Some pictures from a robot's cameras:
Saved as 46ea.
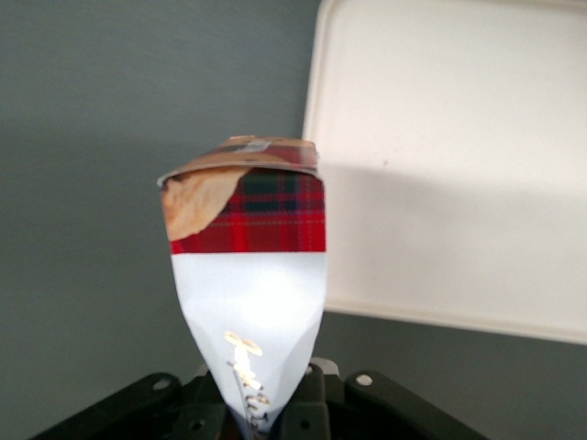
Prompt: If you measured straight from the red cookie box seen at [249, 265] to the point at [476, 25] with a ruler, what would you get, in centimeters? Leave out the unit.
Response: 27.5

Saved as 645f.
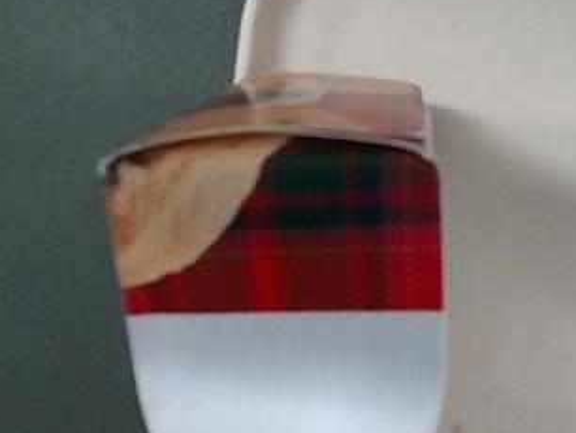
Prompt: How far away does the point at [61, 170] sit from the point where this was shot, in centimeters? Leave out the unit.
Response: 19.5

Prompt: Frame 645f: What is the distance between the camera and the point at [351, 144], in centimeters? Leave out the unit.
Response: 8.5

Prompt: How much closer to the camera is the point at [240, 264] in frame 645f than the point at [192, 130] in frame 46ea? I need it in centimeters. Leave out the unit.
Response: 20.9

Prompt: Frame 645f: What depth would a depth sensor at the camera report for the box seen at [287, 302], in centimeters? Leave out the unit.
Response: 8.4

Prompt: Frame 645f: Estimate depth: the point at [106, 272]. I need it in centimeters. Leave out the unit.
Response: 19.8

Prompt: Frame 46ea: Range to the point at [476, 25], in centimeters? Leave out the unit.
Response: 26.0

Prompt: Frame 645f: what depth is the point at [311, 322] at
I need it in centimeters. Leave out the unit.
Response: 8.4

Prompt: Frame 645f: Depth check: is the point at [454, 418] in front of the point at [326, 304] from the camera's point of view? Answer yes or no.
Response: no

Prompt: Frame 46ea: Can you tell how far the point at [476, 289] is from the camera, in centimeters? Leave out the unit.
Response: 32.3

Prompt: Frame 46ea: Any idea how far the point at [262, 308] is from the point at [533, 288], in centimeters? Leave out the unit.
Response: 32.4

